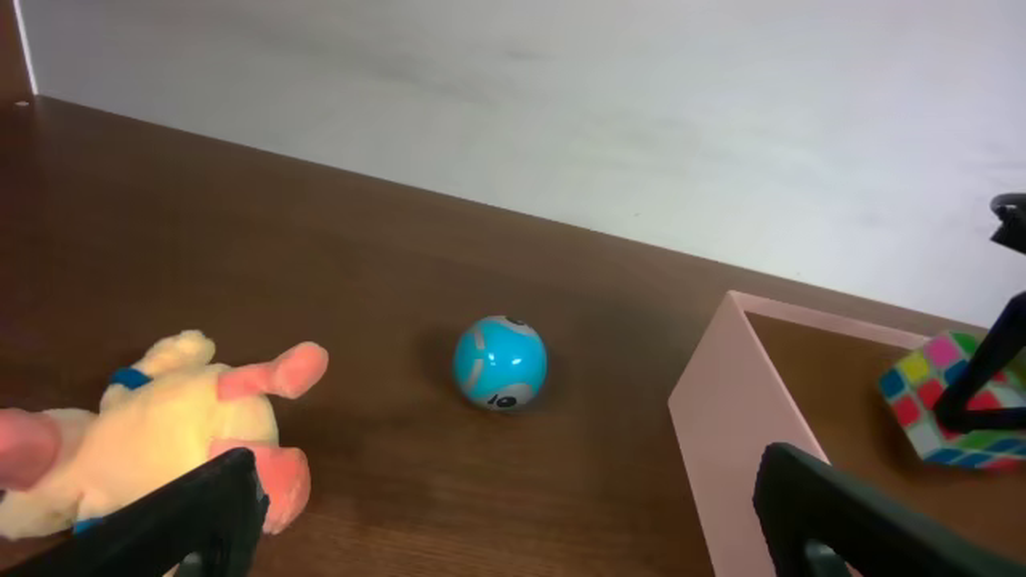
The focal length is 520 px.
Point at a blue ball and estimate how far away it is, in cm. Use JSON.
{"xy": [500, 363], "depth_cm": 31.0}
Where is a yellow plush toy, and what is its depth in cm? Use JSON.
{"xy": [87, 459], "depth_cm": 21.7}
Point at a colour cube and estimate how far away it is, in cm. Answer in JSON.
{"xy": [914, 383], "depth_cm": 31.2}
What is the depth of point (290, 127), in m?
0.583
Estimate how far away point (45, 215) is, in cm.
40.1
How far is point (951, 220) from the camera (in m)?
0.603
